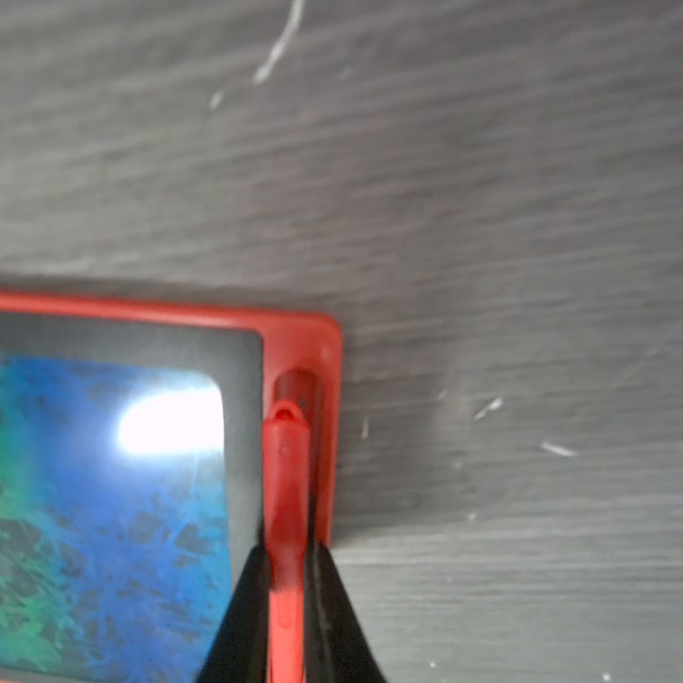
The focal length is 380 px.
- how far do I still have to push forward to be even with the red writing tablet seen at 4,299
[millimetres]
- 10 mm from the fingertips.
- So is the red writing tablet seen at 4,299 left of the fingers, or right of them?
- left
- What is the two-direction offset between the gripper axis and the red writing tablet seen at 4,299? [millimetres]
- Move 61 mm left and 61 mm up.
